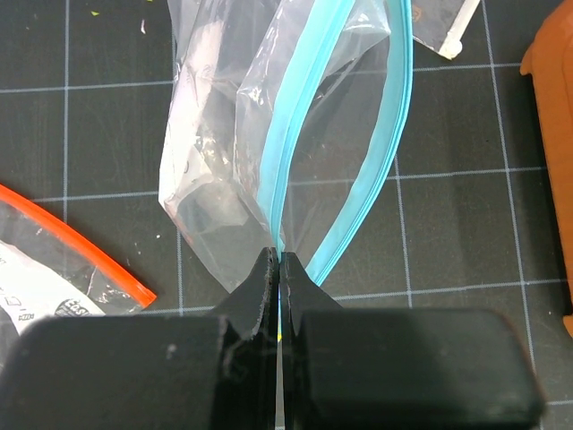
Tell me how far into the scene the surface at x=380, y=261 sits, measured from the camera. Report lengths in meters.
Around 0.324 m.
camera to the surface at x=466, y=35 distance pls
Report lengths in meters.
That's 0.353 m.
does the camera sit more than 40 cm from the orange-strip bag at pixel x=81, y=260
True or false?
false
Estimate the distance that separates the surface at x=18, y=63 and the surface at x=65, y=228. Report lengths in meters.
My estimate is 0.175 m.
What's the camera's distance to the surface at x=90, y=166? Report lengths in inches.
12.8 in, roughly.
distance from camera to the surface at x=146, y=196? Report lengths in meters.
Its depth is about 0.324 m.
